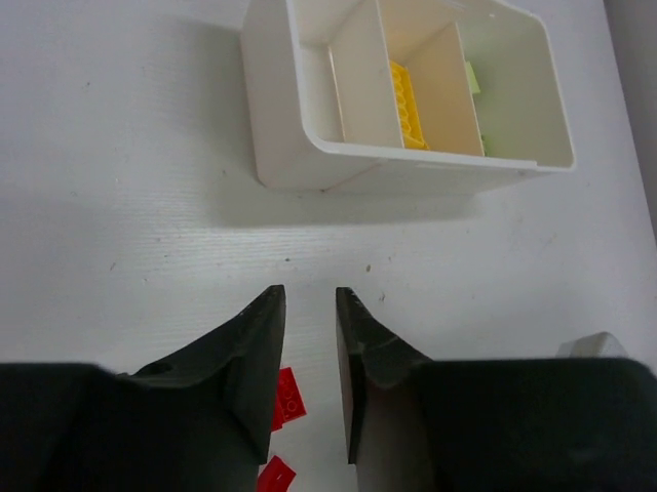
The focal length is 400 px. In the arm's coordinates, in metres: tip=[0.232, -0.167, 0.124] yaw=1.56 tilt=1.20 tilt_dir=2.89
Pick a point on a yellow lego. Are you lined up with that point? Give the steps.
Yellow lego: pixel (406, 101)
Spot straight below the gripper: (223, 318)
Error right in the image ≈ 0.136 m
Error up in the image ≈ 0.183 m
Image right, in the arm's axes = (cos(yaw), sin(yaw)) = (cos(1.56), sin(1.56)) = (0.011, 1.000)
Image up, in the arm's axes = (-sin(yaw), cos(yaw)) = (-1.000, 0.011)
Move = error right × image right + error up × image up = 0.136 × (0.011, 1.000) + 0.183 × (-1.000, 0.011) = (-0.182, 0.138) m
Goal = tip + move = (0.232, -0.167) + (-0.182, 0.138) = (0.050, -0.029) m
Length of the move = √((-0.182)² + 0.138²) = 0.228 m
Lined up (within 0.02 m)? 0.228 ≥ 0.02, so no
